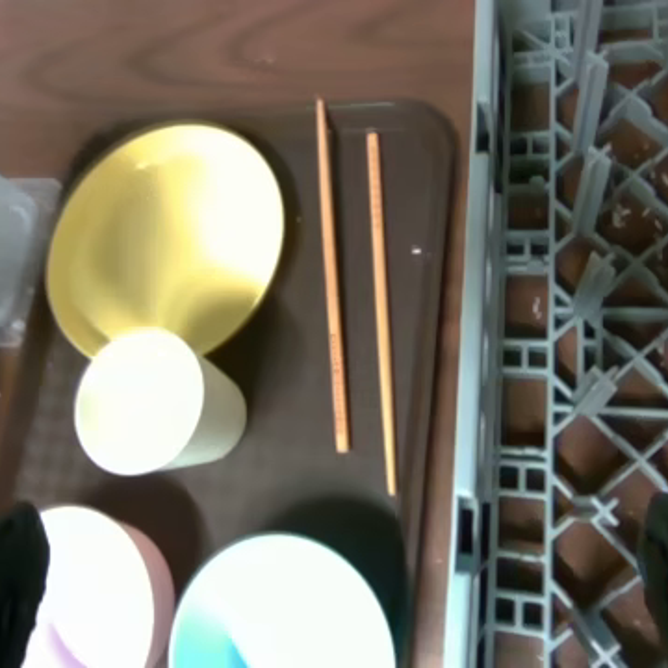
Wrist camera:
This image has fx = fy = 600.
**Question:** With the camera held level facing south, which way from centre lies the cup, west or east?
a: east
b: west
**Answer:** a

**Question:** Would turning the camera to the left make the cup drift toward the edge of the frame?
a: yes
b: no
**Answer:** b

